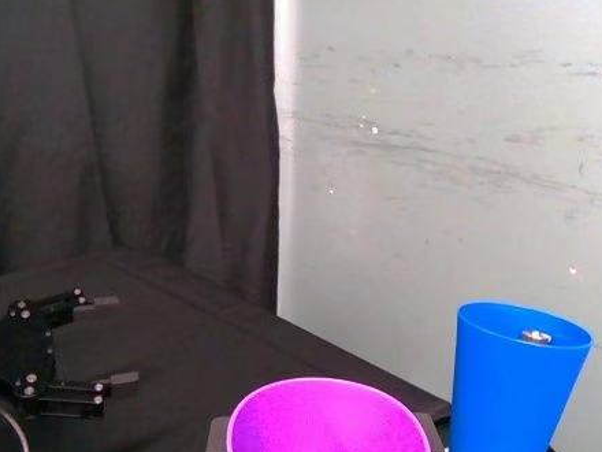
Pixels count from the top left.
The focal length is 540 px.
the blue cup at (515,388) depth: 246 millimetres
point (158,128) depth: 858 millimetres
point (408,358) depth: 905 millimetres
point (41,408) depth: 338 millimetres
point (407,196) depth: 836 millimetres
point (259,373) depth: 539 millimetres
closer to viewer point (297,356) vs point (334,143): Point (297,356)
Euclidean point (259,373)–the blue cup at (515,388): 334 millimetres
